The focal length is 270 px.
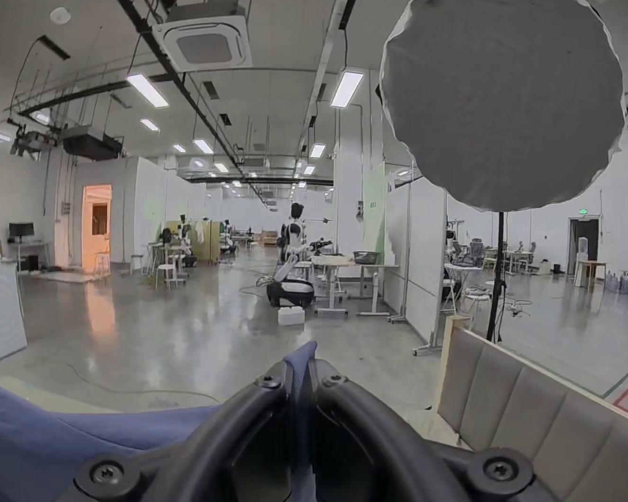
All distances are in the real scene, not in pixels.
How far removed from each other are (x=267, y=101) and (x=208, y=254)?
13.875 feet

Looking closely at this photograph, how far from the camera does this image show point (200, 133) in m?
6.51

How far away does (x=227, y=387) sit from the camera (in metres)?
1.77

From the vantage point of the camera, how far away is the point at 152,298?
3872 millimetres

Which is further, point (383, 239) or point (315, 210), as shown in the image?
point (315, 210)

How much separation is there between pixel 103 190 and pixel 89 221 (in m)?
0.90

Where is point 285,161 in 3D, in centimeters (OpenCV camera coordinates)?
(-76.7, -245.6, 710.0)

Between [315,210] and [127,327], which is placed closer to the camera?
[127,327]

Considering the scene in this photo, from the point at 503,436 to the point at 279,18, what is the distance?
5570 millimetres

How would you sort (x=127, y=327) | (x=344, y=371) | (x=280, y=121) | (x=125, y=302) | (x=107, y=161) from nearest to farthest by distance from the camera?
(x=344, y=371), (x=127, y=327), (x=125, y=302), (x=107, y=161), (x=280, y=121)

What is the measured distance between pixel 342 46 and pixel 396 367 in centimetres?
523.3

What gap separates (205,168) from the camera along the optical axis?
261.85 inches

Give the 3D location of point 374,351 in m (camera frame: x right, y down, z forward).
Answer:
(0.591, 0.987, 2.496)

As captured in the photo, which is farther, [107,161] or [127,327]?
[107,161]

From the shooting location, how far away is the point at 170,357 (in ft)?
6.96

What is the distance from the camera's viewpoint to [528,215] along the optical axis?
657.9 centimetres

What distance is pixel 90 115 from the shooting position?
4543 millimetres

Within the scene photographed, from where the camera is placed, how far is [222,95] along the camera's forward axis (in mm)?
5976

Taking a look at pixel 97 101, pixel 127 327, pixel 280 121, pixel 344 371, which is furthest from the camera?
pixel 280 121

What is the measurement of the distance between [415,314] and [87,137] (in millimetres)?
7254

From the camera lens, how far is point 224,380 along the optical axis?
6.133 ft

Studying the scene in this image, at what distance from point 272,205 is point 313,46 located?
3.97 meters

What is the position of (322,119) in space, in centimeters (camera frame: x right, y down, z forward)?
(22.1, -330.1, 627.0)
